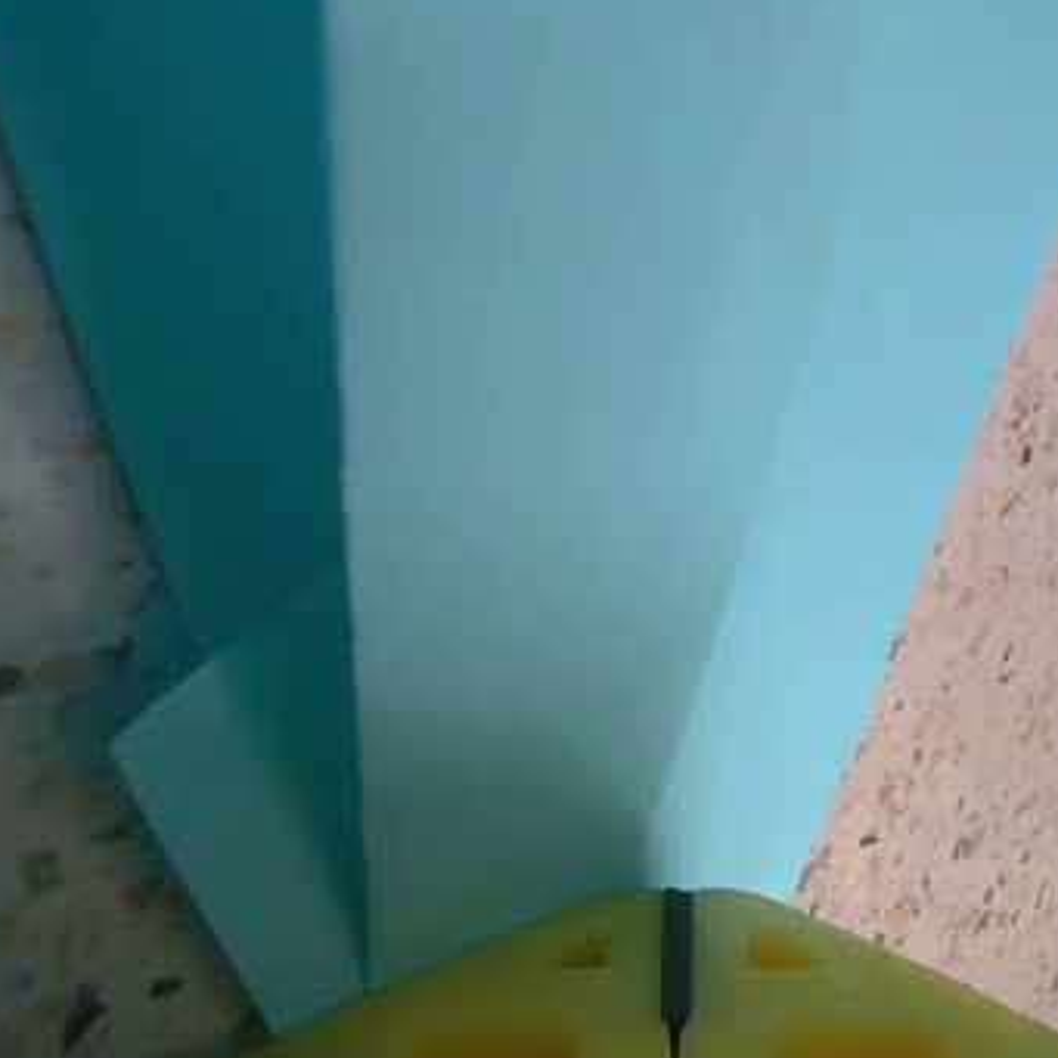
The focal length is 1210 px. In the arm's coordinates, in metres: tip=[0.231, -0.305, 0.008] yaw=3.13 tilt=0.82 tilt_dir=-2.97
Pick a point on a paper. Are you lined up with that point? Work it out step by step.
Paper: pixel (600, 327)
Going straight down, the gripper lands at: (652, 938)
Offset right in the image ≈ -0.006 m
Offset up in the image ≈ 0.049 m
Image right, in the arm's axes = (cos(yaw), sin(yaw)) = (cos(3.13), sin(3.13)) = (-1.000, 0.012)
Image up, in the arm's axes = (-sin(yaw), cos(yaw)) = (-0.012, -1.000)
Move = offset right × image right + offset up × image up = -0.006 × (-1.000, 0.012) + 0.049 × (-0.012, -1.000) = (0.005, -0.049) m
New position = tip + move = (0.231, -0.305) + (0.005, -0.049) = (0.236, -0.354) m
Distance to move = √(0.005² + (-0.049)²) = 0.049 m
Lined up (within 0.02 m)? 0.049 ≥ 0.02, so no
